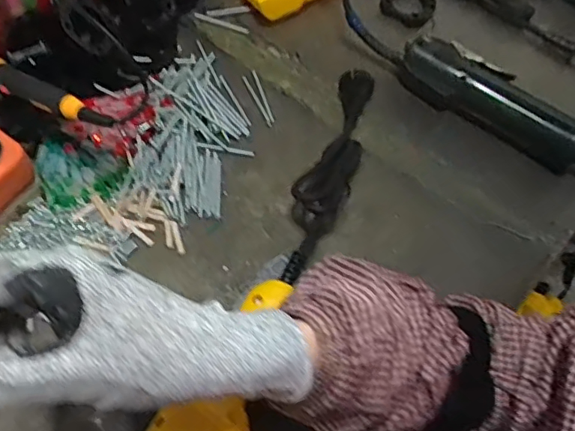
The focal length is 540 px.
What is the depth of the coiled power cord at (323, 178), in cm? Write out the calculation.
Endpoints: (371, 75), (281, 281)
Actual size ≈ 20.1 cm
Apparent size = √((371 - 281)² + (281 - 75)²) = 225 px
Depth = focal length · actual size / apparent size = 540 · 20.1 / 225 = 48.2 cm
